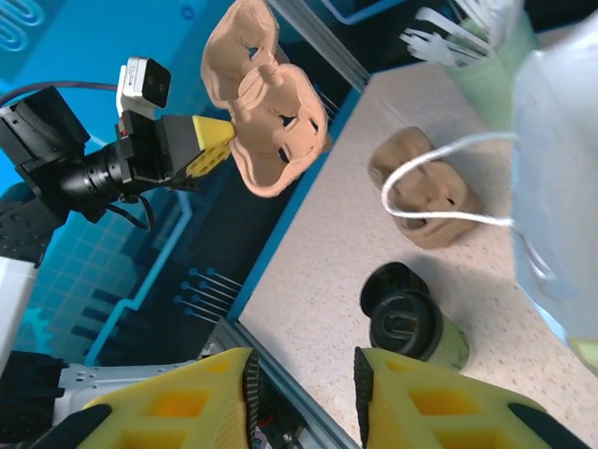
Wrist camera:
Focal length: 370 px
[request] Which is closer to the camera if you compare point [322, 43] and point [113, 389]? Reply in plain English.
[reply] Point [113, 389] is nearer.
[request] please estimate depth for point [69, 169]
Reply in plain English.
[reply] It's 37.1 cm away.
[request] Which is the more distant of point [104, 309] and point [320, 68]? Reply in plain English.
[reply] It would be point [320, 68].
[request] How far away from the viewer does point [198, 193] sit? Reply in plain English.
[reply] I'd say 84.5 cm.
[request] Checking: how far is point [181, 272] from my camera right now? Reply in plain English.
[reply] That's 85.6 cm.
